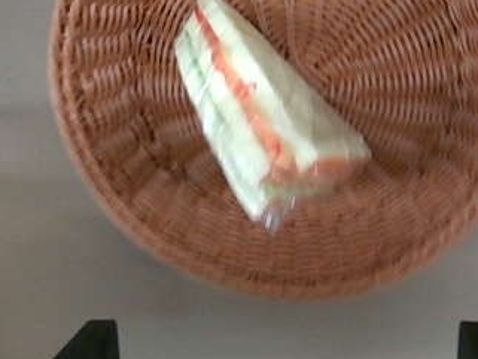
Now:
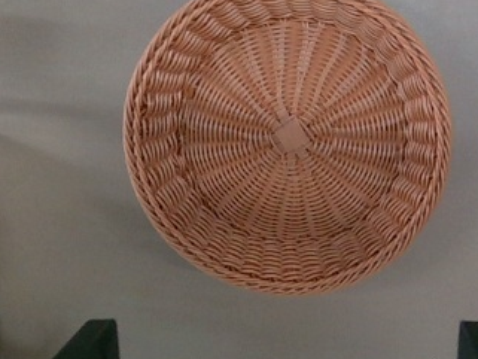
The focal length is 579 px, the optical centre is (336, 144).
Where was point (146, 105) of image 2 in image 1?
[82, 89]
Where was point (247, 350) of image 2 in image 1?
[307, 353]
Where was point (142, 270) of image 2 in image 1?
[154, 287]
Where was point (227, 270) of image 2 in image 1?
[251, 283]
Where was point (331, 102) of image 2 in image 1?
[341, 25]
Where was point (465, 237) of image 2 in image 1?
out of view
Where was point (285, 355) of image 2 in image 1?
[354, 350]
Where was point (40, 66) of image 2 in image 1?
out of view
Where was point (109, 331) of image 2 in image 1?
on the gripper
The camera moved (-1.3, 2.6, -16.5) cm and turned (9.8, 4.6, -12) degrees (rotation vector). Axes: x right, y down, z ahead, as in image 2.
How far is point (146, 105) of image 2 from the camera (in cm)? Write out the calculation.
Match in image 1: (82, 89)
Lens distortion: small
Corrected for the turn = (82, 89) rotated by (-9.8, -4.6, 12) degrees = (35, 129)
Shift in x = 35 - 146 = -111 px
Pixels from centre = 35 - 336 = -301 px
Depth = (focal length * move right - pixels from centre * move ahead) / shift = (579 * (-1.3) - (-301) * (-16.5)) / (-111) = (-752.7 - 4966.5) / (-111) = -5719.2 / (-111) = 51.5 cm
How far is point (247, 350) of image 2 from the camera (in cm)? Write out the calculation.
Match in image 1: (307, 353)
Lens distortion: small
Corrected for the turn = (307, 353) rotated by (-9.8, -4.6, 12) degrees = (198, 459)
Shift in y = 459 - 350 = 109 px
Pixels from centre = 459 - 144 = 315 px
Depth = (focal length * move down - pixels from centre * move ahead) / shift = (579 * 2.6 - 315 * (-16.5)) / 109 = (1505.4 - (-5197.5)) / 109 = 6702.9 / 109 = 61.5 cm
